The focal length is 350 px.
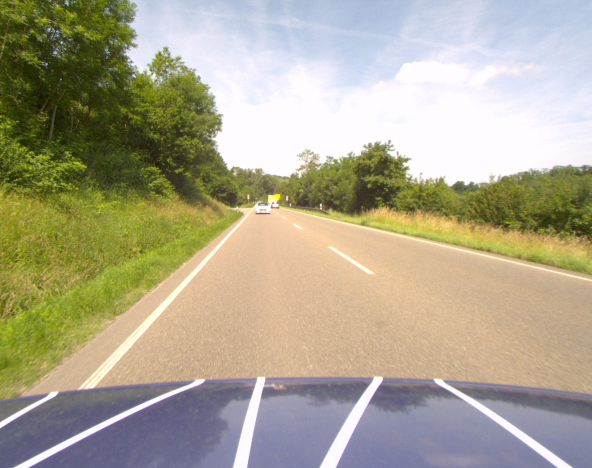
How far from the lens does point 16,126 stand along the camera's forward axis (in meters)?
9.40

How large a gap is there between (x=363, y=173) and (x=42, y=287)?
29860 mm

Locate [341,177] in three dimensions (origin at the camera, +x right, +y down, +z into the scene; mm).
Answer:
(6037, -8069, 49184)

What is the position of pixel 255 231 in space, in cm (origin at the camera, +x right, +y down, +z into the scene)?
(-225, -15, 1843)

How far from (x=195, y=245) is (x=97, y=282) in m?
4.45

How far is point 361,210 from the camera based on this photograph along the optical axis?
3448cm

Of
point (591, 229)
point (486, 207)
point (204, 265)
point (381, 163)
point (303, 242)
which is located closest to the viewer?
point (204, 265)

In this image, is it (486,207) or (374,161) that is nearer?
(486,207)

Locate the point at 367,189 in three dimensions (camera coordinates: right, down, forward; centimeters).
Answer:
(678, -447, 3444)

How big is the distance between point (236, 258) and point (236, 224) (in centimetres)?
1441

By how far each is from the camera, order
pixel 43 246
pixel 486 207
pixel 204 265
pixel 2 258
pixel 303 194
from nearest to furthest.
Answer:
pixel 2 258
pixel 43 246
pixel 204 265
pixel 486 207
pixel 303 194

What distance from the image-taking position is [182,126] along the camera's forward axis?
24.3m

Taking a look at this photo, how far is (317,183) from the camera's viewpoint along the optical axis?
181 feet

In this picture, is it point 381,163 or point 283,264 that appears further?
point 381,163

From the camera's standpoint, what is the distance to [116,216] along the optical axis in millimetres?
12568

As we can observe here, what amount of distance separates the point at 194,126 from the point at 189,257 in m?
17.8

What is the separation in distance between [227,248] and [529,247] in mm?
10615

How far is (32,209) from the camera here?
842cm

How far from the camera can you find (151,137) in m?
21.8

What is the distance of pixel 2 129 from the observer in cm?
926

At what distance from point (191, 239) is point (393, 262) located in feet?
26.5

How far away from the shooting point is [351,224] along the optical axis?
81.2 ft
